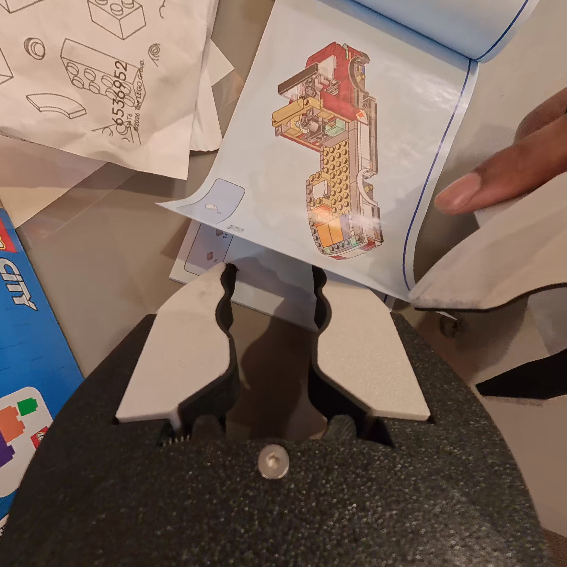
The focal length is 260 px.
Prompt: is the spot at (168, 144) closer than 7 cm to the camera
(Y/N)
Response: N

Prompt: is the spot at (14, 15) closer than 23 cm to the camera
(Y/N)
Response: Y

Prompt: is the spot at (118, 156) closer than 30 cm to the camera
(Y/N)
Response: Y

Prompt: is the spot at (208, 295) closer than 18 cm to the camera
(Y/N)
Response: Y

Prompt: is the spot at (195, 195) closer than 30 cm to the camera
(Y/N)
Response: Y

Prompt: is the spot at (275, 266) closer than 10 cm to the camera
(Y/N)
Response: N

